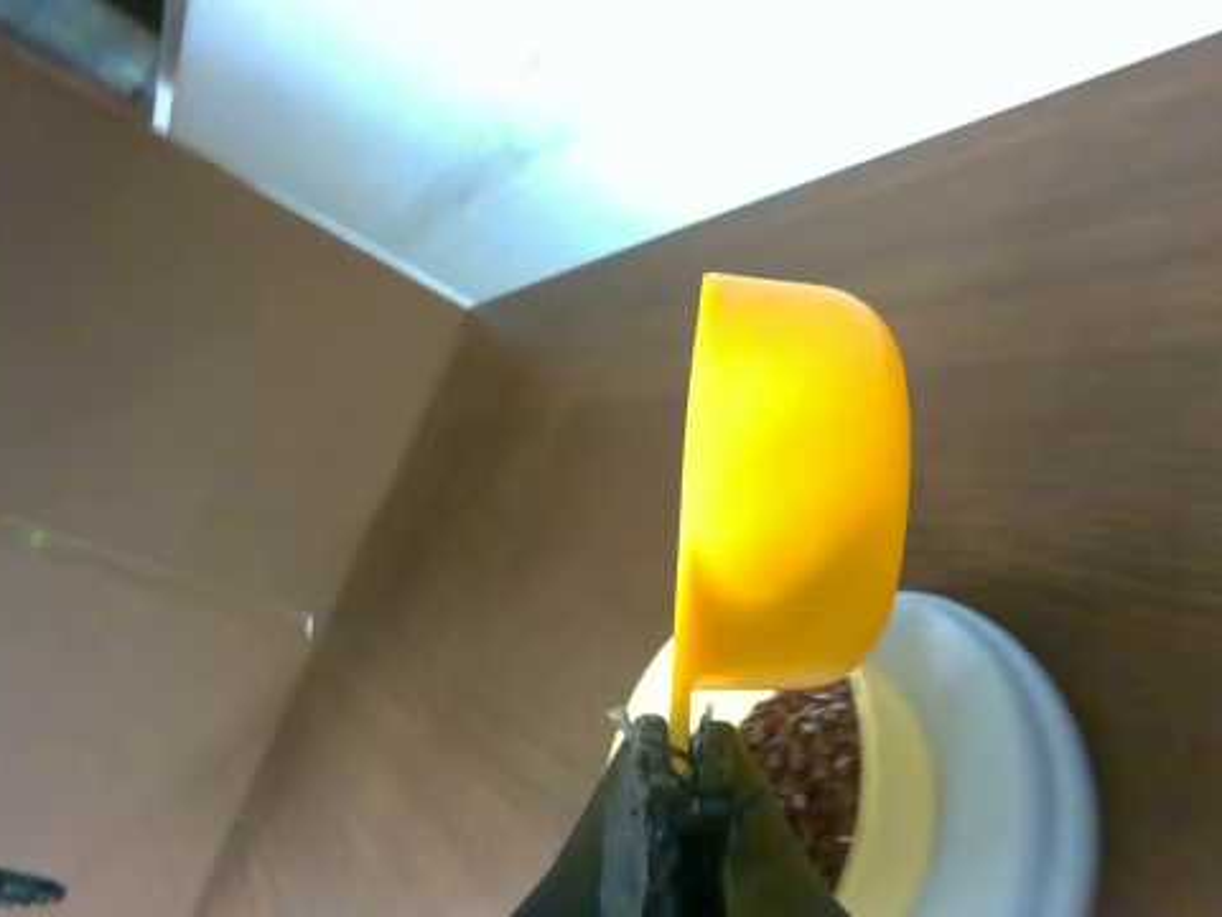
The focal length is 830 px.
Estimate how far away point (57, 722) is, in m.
0.796
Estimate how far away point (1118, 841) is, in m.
0.239
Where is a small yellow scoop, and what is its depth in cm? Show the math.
Position in the image: (795, 472)
Edges: (683, 509), (904, 521)
Size in pixels = sqrt((904 - 683)**2 + (521 - 509)**2) = 221 px
Actual size ~ 2.9 cm
Depth = focal length * actual size / size in pixels = 830 * 2.9 / 221 = 10.9 cm
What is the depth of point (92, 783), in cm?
81.2
